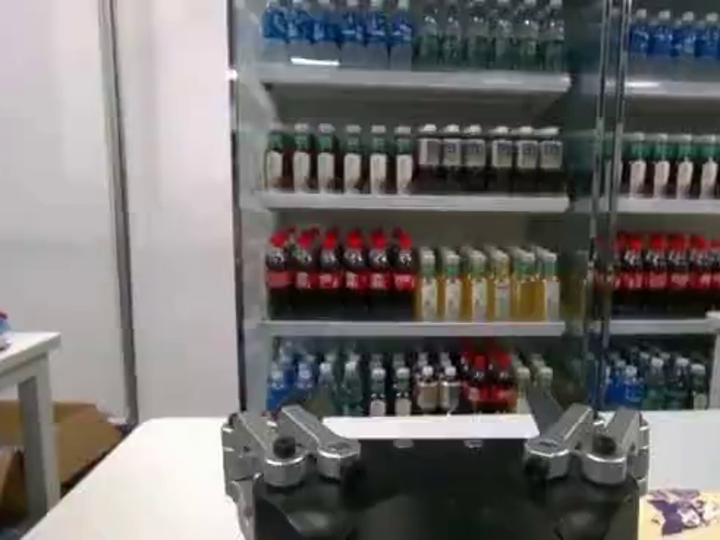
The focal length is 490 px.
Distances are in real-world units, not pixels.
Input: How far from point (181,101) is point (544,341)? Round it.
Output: About 1.6 meters.
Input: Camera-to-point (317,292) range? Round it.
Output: About 1.4 meters.
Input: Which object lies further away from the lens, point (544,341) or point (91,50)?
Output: Point (91,50).
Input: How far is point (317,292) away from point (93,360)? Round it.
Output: About 1.2 meters.
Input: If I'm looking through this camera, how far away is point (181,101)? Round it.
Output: About 1.9 meters.
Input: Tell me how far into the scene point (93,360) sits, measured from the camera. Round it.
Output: About 2.1 meters.
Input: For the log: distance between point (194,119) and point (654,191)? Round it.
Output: About 1.7 meters.
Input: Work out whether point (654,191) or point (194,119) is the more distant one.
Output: Point (194,119).
